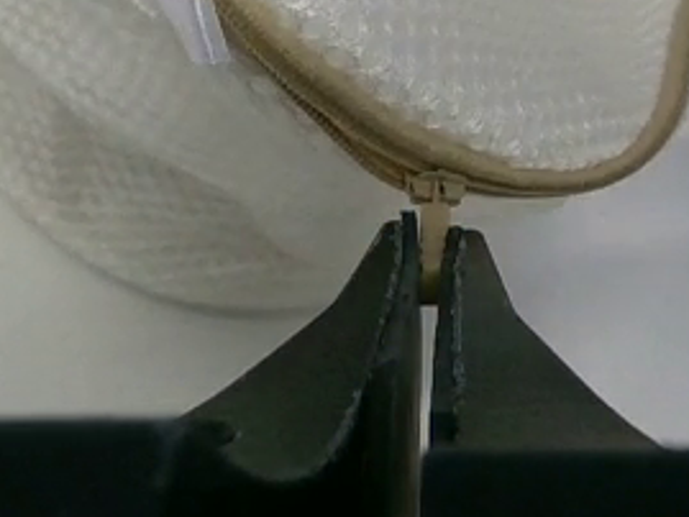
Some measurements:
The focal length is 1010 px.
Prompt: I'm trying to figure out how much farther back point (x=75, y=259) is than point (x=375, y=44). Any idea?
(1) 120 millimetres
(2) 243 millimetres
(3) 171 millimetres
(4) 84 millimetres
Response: 1

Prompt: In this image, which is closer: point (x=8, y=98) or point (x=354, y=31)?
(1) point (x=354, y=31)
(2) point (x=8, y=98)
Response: 1

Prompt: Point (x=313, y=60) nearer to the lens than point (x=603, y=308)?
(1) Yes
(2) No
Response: 1

